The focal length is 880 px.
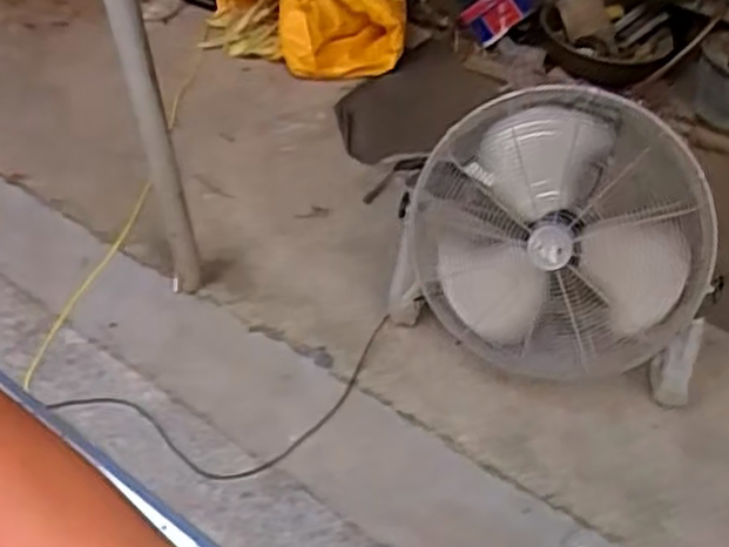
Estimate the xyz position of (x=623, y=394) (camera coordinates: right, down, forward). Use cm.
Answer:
(48.5, 22.7, 162.7)

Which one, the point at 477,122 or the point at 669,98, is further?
the point at 669,98

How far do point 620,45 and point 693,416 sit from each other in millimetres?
1072

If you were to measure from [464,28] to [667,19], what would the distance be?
527 mm

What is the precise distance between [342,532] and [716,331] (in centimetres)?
84.3

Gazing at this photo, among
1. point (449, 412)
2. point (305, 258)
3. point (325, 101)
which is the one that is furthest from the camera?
point (325, 101)

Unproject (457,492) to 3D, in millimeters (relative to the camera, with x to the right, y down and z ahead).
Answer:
(165, 390, 1554)

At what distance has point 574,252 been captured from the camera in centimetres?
149.5

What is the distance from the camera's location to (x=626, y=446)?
1.583 metres

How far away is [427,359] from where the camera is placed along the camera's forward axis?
1.681 meters

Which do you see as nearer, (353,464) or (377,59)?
(353,464)

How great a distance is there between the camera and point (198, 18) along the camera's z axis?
7.344ft

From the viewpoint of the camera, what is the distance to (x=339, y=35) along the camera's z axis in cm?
217.6

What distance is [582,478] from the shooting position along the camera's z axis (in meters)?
1.538

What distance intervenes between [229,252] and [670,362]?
913 mm

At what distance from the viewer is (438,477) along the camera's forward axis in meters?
1.571

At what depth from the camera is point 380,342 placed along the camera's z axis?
1719 mm

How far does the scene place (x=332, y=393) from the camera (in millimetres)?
1678

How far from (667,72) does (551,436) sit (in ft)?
3.829

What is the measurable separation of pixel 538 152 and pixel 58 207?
43.42 inches

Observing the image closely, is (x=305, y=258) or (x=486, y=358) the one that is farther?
(x=305, y=258)

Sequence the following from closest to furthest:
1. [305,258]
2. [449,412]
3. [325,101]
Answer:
1. [449,412]
2. [305,258]
3. [325,101]

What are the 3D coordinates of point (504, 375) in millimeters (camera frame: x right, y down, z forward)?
(261, 189, 1627)
